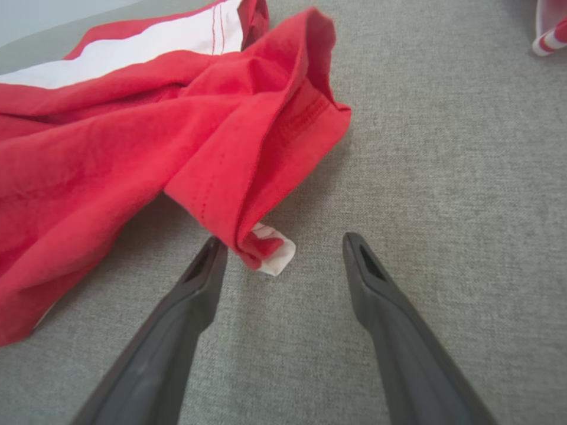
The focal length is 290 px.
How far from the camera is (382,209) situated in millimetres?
117

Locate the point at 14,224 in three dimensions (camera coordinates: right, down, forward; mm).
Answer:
(-128, 6, 137)

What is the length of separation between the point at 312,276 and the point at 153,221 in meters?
0.085

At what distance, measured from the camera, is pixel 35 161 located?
0.415ft

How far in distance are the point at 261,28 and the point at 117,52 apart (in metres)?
0.092

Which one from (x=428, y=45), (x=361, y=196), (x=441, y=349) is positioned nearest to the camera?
(x=441, y=349)

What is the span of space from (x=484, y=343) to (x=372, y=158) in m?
0.081

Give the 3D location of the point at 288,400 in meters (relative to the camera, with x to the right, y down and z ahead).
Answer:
(0.002, 0.064, 0.099)

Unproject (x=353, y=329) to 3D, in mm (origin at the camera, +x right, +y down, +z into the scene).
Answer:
(25, 42, 103)

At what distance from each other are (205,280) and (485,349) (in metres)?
0.091

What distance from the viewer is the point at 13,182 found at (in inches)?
5.12

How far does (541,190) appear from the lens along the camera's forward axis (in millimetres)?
104

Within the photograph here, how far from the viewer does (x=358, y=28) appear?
17.3cm

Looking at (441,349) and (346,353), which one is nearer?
(441,349)

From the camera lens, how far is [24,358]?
135mm

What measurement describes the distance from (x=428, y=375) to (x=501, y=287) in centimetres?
5.9

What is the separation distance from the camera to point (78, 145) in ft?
0.408

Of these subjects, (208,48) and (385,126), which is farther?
(208,48)

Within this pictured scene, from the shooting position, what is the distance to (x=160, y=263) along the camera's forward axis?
0.134 meters

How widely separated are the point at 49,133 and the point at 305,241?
120 millimetres

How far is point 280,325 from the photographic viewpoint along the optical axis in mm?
110

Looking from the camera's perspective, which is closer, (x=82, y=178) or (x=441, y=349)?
(x=441, y=349)

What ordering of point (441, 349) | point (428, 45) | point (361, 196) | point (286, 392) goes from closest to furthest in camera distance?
point (441, 349), point (286, 392), point (361, 196), point (428, 45)
